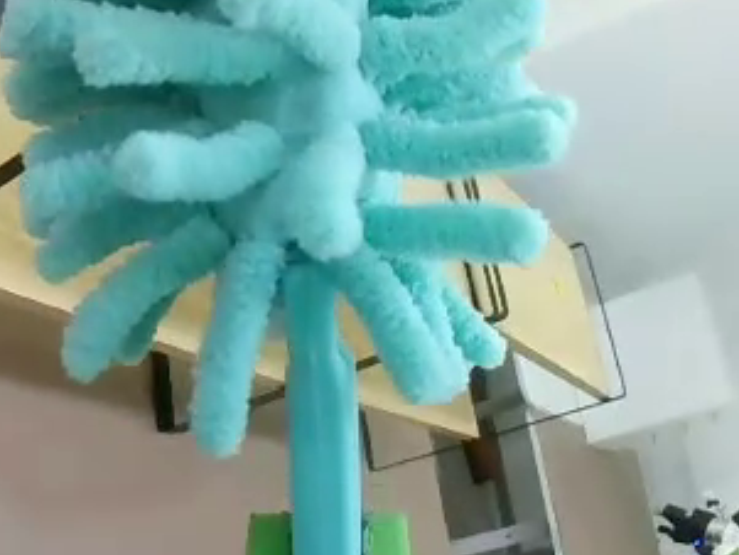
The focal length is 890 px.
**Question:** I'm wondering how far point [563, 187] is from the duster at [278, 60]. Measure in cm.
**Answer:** The actual distance between the duster at [278, 60] and point [563, 187] is close to 308.4 cm.

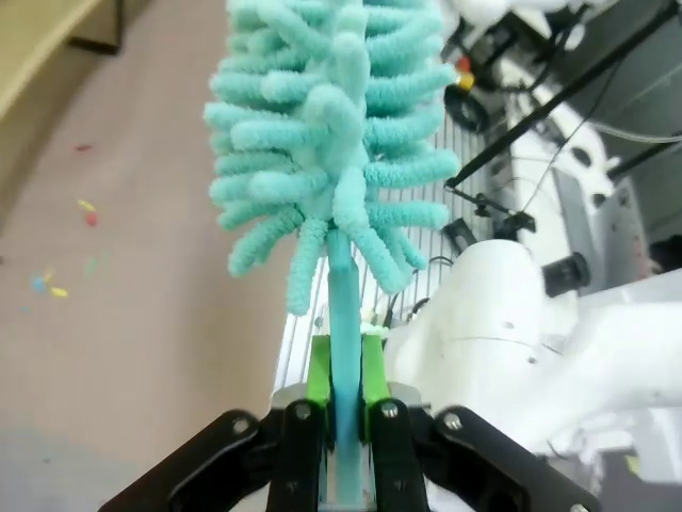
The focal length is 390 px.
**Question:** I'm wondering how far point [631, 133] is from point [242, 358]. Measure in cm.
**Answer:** The actual distance between point [242, 358] and point [631, 133] is close to 330.8 cm.

